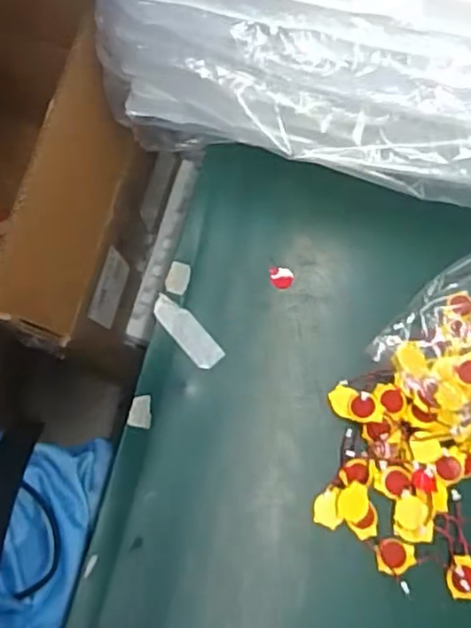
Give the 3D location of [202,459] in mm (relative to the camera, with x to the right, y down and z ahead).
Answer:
(-21, 94, 427)

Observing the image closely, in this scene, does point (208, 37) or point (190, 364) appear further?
point (190, 364)

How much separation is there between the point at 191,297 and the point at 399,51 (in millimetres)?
213

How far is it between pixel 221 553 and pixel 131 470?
77 millimetres

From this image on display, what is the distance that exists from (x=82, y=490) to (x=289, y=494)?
227 mm

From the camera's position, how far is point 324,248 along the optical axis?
0.478m

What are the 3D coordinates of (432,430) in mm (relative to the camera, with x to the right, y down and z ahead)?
(128, 75, 427)

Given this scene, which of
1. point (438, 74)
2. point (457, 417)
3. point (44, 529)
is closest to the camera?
point (438, 74)

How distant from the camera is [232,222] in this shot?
1.577 feet

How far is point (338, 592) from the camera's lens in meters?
0.411

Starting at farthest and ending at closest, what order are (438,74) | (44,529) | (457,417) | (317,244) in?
(44,529) > (317,244) > (457,417) > (438,74)

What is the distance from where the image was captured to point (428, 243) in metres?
0.469

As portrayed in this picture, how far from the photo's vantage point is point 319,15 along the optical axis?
0.378 m

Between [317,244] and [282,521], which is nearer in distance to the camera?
[282,521]

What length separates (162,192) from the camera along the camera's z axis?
0.816 m

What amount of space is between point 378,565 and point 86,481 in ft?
0.916

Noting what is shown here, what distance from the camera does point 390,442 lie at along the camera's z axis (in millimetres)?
427

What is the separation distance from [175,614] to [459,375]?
0.776 ft

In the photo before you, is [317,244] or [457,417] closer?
[457,417]

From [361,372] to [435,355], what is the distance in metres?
0.051

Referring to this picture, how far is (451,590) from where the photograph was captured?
409 mm

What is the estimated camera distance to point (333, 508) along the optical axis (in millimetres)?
420

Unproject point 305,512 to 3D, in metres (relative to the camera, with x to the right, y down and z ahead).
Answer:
(0.045, 0.126, 0.423)
